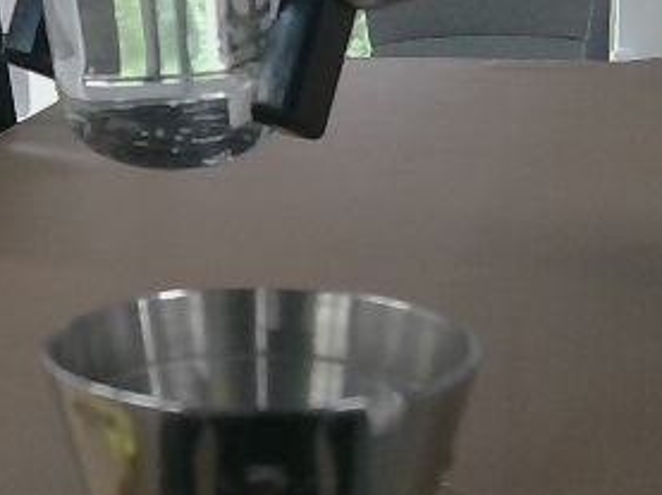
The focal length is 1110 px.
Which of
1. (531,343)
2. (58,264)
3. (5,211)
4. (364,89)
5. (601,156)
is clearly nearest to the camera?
(531,343)

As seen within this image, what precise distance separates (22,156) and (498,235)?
0.451m

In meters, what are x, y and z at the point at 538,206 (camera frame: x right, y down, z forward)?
(0.149, -0.031, 0.838)

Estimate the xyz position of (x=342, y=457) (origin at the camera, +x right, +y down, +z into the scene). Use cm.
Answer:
(0.1, 2.5, 13.7)

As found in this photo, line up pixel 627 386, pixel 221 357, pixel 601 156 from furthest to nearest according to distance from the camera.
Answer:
pixel 601 156
pixel 627 386
pixel 221 357

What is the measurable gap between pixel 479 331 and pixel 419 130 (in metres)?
0.390

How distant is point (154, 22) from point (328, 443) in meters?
0.085

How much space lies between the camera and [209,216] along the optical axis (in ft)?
2.757

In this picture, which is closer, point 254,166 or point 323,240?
point 323,240

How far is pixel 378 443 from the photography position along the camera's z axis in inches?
5.49

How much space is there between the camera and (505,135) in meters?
0.995

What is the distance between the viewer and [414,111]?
107.6cm

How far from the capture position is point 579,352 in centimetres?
63.6

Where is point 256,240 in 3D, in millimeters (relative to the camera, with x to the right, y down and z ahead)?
(-53, -5, 793)

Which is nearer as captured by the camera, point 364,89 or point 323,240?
point 323,240

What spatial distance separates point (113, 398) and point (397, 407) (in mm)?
35

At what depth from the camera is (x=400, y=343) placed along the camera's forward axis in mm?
173

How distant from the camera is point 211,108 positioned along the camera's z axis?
192mm

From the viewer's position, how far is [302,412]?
13.2 centimetres

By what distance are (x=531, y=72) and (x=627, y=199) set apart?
373 mm

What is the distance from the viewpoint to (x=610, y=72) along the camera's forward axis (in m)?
1.169

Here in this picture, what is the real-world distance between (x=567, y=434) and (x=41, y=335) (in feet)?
1.011

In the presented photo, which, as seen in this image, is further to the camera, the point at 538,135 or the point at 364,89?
the point at 364,89
